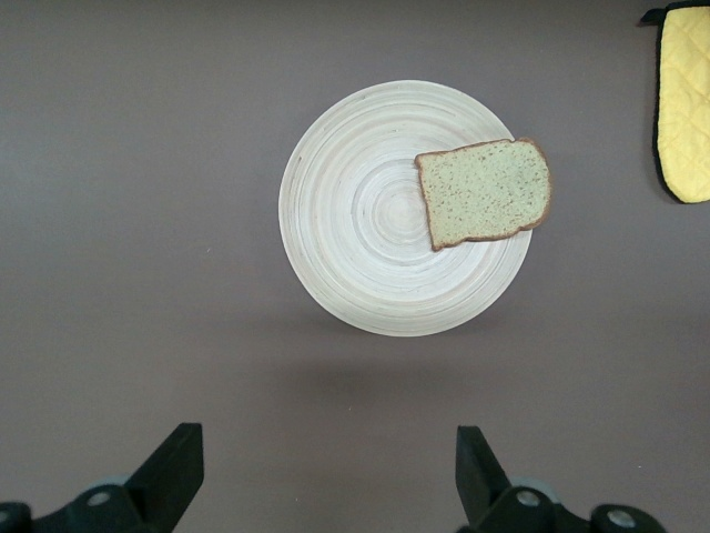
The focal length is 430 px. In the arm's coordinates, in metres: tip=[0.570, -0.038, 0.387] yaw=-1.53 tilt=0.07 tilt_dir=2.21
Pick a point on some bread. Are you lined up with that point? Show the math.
Bread: at (486, 191)
Where the gripper would land: (366, 283)
Gap right in the image ≈ 0.142 m
Gap up in the image ≈ 0.110 m
Image right, in the arm's axes = (cos(yaw), sin(yaw)) = (cos(-1.53), sin(-1.53)) = (0.041, -0.999)
Image up, in the arm's axes = (-sin(yaw), cos(yaw)) = (0.999, 0.041)
Move = gap right * image right + gap up * image up = 0.142 * (0.041, -0.999) + 0.110 * (0.999, 0.041) = (0.116, -0.137) m
Goal = tip + move = (0.570, -0.038) + (0.116, -0.137) = (0.686, -0.175) m
Distance to move = sqrt(0.116^2 + (-0.137)^2) = 0.180 m
Lined up (within 0.02 m)? 0.180 >= 0.02, so no
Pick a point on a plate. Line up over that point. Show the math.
Plate: at (351, 202)
Where the gripper would land: (366, 283)
Gap right in the image ≈ -0.018 m
Gap up in the image ≈ 0.101 m
Image right, in the arm's axes = (cos(yaw), sin(yaw)) = (cos(-1.53), sin(-1.53)) = (0.041, -0.999)
Image up, in the arm's axes = (-sin(yaw), cos(yaw)) = (0.999, 0.041)
Move = gap right * image right + gap up * image up = -0.018 * (0.041, -0.999) + 0.101 * (0.999, 0.041) = (0.100, 0.022) m
Goal = tip + move = (0.570, -0.038) + (0.100, 0.022) = (0.670, -0.016) m
Distance to move = sqrt(0.100^2 + 0.022^2) = 0.102 m
Lined up before the move (within 0.02 m)? 0.102 >= 0.02, so no
